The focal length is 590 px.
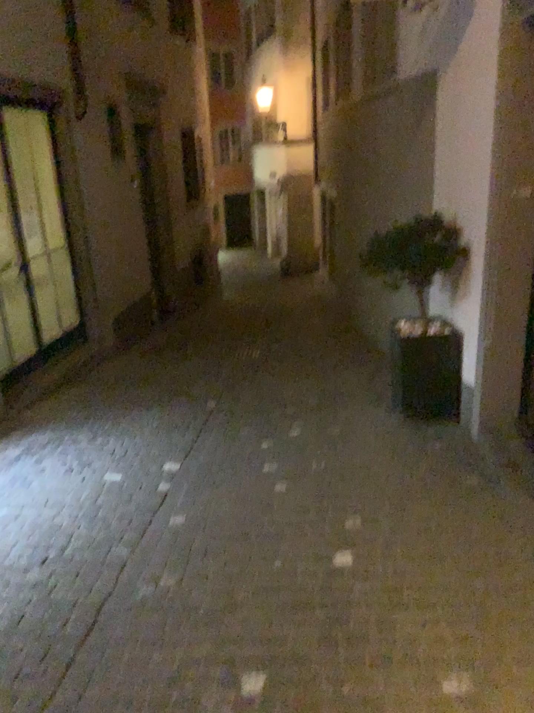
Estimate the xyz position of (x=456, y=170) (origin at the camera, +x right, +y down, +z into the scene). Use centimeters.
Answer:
(131, -123, 406)

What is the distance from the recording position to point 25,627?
2406 mm

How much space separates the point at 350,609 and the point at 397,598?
0.22 metres

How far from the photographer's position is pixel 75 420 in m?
4.61

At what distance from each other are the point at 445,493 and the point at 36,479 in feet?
8.13

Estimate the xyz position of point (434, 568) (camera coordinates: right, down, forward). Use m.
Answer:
(0.77, 1.01, 2.71)

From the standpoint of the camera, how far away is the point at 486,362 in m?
3.62

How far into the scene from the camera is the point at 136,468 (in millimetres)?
3895

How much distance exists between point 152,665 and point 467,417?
251 cm

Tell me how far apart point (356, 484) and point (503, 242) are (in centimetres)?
168

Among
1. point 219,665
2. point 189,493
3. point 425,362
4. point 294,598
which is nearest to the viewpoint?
point 219,665

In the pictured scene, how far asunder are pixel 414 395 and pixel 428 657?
2415 mm

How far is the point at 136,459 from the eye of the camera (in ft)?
13.0

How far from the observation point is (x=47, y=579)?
8.98 feet

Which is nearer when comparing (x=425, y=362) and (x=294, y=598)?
(x=294, y=598)

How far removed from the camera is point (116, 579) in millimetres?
2748

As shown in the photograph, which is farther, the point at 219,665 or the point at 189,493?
the point at 189,493

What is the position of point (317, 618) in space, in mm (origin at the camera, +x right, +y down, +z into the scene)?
(205, 1076, 2365)

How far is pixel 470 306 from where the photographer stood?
369 centimetres

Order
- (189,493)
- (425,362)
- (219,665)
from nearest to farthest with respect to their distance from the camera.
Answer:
(219,665) → (189,493) → (425,362)

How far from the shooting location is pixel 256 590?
2580 millimetres

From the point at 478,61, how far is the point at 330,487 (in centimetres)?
274
